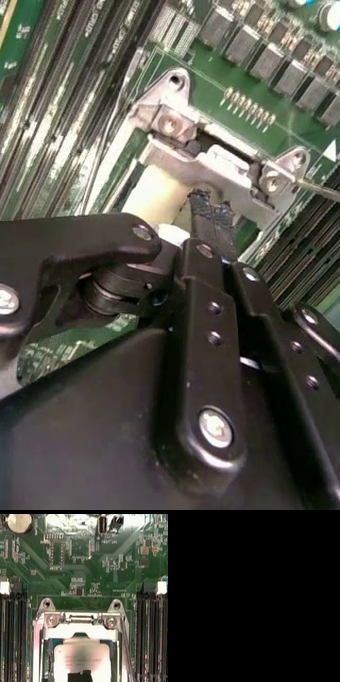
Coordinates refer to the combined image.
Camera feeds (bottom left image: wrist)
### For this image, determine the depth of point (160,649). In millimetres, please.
180 mm

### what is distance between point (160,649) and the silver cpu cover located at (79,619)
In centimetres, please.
6.8 cm

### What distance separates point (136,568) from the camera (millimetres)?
182 mm

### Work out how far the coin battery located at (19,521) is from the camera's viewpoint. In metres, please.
0.171 m

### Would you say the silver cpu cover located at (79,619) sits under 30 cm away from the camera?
yes

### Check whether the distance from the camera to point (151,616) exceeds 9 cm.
yes

